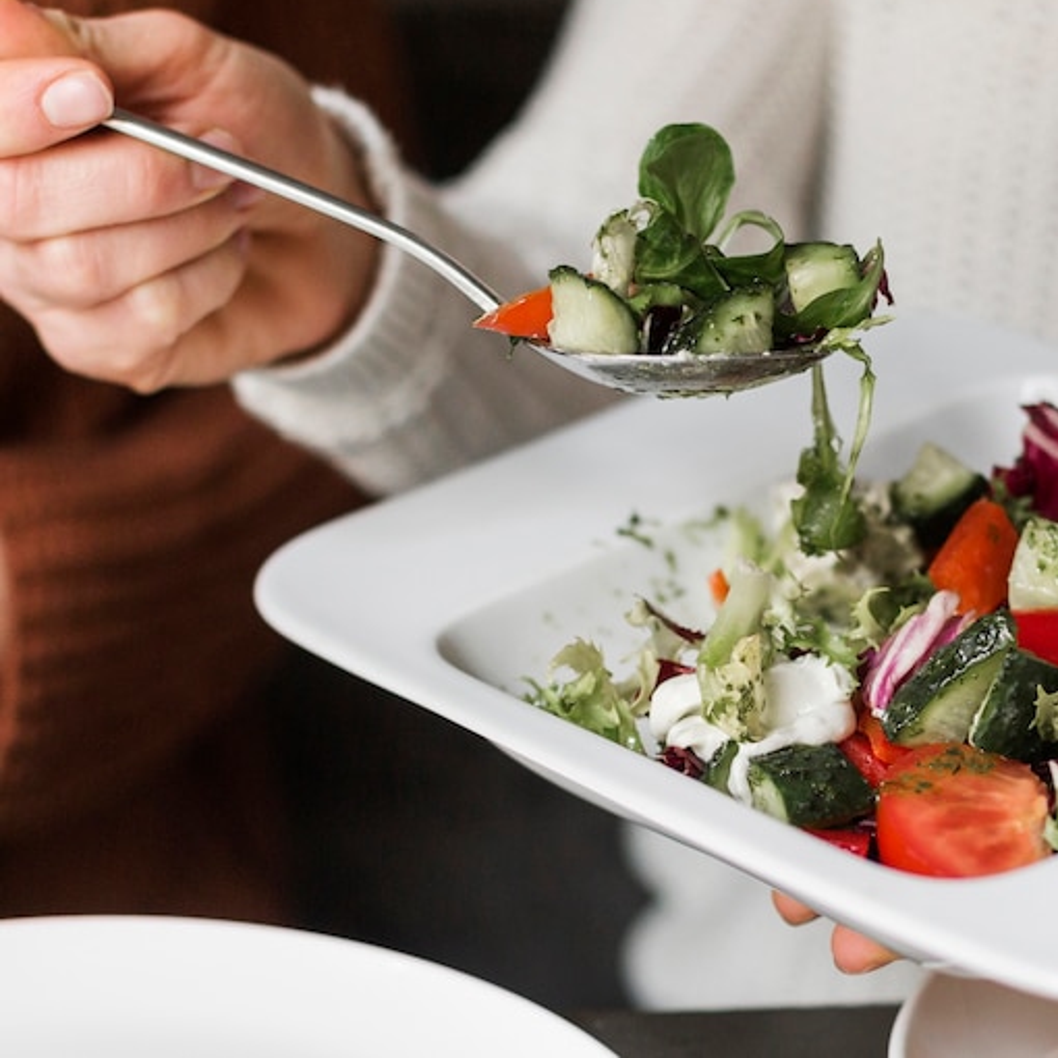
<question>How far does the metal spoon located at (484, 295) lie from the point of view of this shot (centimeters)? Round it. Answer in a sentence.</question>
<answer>Seen from the camera, the metal spoon located at (484, 295) lies at a depth of 60 centimeters.</answer>
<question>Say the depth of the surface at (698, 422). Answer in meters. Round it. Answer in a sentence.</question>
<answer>The camera sees the surface at (698, 422) at a depth of 0.67 meters.</answer>
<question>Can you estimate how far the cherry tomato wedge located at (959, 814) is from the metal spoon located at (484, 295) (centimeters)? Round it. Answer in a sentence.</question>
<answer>The metal spoon located at (484, 295) and the cherry tomato wedge located at (959, 814) are 16 centimeters apart.</answer>
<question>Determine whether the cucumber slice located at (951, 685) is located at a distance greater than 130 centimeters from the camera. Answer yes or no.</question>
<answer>no</answer>
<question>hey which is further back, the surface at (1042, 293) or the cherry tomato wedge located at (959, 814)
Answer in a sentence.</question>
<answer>Of the surface at (1042, 293) and the cherry tomato wedge located at (959, 814), the one with the larger depth is the surface at (1042, 293).</answer>
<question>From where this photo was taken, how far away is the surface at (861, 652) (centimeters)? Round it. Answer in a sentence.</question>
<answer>The z-distance from the camera to the surface at (861, 652) is 57 centimeters.</answer>
